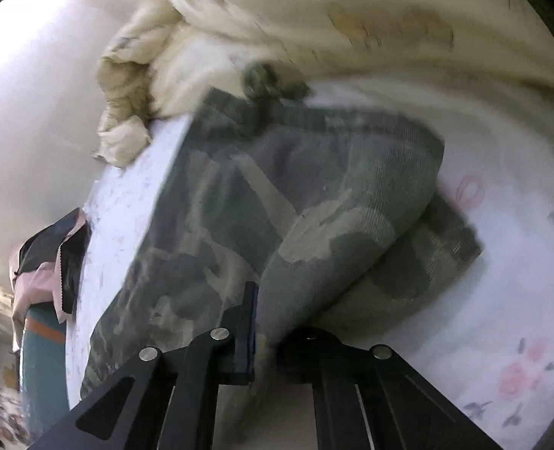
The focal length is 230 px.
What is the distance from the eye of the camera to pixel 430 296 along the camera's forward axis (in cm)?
8.6

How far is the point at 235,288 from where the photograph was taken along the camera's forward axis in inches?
6.00

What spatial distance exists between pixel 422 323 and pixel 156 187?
1.201 feet

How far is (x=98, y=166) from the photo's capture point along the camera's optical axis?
3.414 ft

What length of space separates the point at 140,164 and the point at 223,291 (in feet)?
1.470

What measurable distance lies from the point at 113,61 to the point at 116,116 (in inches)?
6.81

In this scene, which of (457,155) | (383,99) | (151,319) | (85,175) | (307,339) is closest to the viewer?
(307,339)

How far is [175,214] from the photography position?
21.7 centimetres

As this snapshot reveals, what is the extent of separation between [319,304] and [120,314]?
0.269 metres

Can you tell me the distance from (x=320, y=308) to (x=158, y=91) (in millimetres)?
589

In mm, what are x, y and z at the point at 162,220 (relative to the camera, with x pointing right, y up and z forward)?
(-121, 5, 228)

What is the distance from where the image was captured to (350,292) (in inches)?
3.79

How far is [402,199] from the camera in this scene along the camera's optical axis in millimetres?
82

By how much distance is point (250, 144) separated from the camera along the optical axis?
7.29 inches

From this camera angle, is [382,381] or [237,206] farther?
[237,206]

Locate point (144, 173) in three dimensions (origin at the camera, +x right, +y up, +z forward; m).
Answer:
(-0.260, 0.103, 0.402)

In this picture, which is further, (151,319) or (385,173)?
(151,319)

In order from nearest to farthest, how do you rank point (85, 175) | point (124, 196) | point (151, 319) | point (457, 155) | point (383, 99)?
point (457, 155), point (383, 99), point (151, 319), point (124, 196), point (85, 175)

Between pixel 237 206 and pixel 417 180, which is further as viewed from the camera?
pixel 237 206

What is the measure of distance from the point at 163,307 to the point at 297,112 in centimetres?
20.7

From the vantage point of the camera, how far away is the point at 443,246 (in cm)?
8.6

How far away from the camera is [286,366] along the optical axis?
0.065 meters

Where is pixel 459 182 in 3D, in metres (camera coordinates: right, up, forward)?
(0.094, 0.022, 0.091)
